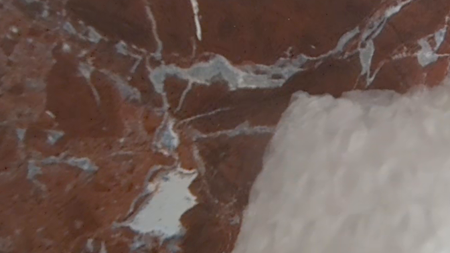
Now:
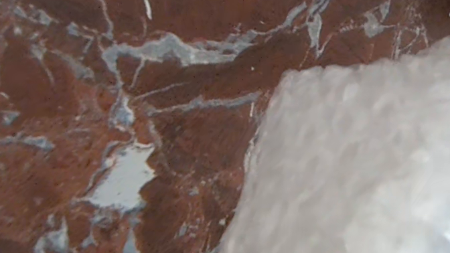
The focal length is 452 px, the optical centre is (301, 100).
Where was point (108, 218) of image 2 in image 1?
[148, 245]
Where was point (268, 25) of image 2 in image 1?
[319, 49]
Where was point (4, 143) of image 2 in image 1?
[47, 163]
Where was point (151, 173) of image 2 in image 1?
[192, 200]
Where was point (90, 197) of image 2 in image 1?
[131, 223]
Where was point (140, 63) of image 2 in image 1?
[188, 85]
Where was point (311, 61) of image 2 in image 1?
[359, 89]
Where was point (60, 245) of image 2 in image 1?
out of view
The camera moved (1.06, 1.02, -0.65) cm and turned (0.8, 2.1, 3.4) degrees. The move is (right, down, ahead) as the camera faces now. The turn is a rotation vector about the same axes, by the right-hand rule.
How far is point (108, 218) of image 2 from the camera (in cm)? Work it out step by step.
In image 1: (148, 245)
Lens distortion: small, but non-square pixels can throw off triangulation
Estimated depth ~ 13.1 cm
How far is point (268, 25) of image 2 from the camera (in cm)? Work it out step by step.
In image 1: (319, 49)
Lens distortion: small, but non-square pixels can throw off triangulation
Estimated depth ~ 15.1 cm
